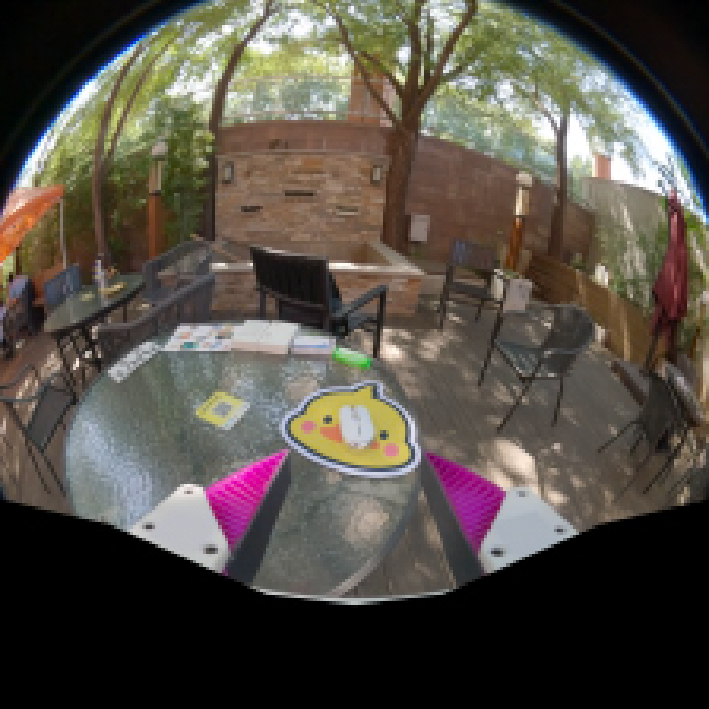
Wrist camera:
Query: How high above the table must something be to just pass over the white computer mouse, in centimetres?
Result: 3.0 centimeters
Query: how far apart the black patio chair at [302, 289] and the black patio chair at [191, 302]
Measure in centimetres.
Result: 48.2 centimeters
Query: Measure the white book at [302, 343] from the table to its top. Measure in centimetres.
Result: 2.1 centimeters
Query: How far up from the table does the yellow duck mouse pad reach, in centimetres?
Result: 2.9 centimeters
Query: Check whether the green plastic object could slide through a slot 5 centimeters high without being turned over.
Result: yes
